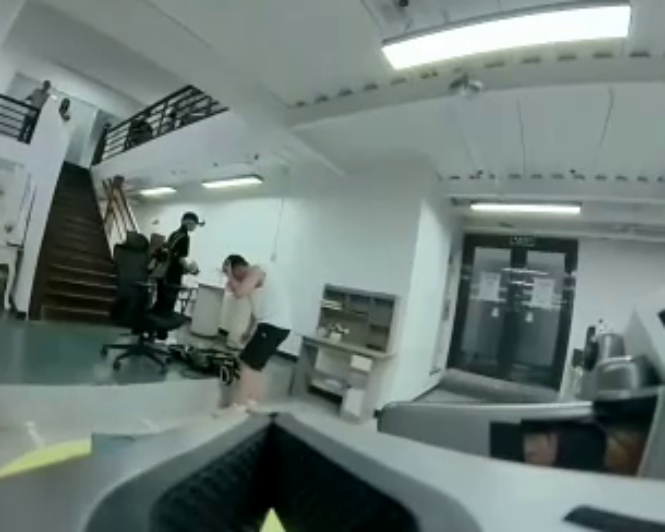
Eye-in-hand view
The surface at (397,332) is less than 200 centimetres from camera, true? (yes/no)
No.
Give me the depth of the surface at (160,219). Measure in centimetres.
535.8
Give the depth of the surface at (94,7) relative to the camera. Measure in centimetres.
130.7
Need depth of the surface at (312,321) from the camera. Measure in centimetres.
371.6
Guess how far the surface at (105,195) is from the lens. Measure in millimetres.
4507
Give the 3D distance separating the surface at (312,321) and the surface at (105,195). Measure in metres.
3.989
